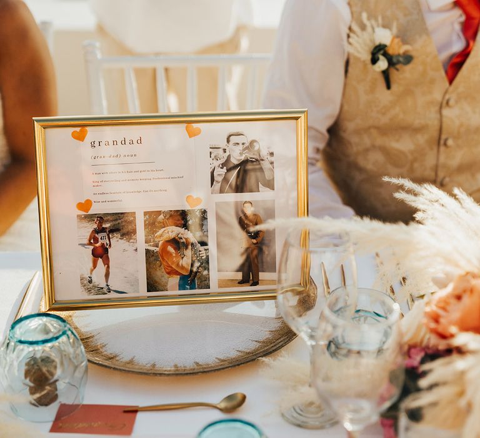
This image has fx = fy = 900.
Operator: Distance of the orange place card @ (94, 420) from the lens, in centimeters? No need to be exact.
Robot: Estimated at 92 centimeters.
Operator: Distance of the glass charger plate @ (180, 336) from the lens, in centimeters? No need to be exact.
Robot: Estimated at 104 centimeters.
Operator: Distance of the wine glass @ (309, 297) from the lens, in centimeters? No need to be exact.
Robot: Estimated at 96 centimeters.
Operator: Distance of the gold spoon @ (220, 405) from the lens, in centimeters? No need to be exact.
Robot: Estimated at 94 centimeters.
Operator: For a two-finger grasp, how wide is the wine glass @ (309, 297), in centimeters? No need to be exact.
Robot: Around 8 centimeters, I'd say.
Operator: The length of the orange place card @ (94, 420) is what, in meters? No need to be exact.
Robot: Maybe 0.08 meters.
